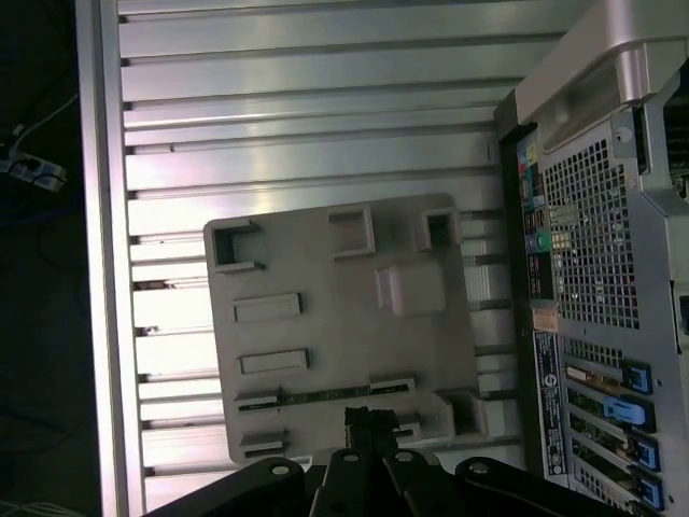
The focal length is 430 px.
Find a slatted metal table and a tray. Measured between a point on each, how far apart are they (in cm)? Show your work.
Slatted metal table: at (303, 108), depth ≈ 37.6 cm
Tray: at (324, 324), depth ≈ 35.9 cm
Difference in the image plane ≈ 18.9 cm
Depth difference = 37.6 - 35.9 = 1.7 cm
Straight-line distance = sqrt(difference in the image plane^2 + depth difference^2) = sqrt(18.9^2 + 1.7^2) = 19.0 cm
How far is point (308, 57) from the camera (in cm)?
37.7
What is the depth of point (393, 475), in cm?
10.3
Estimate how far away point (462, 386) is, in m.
0.363
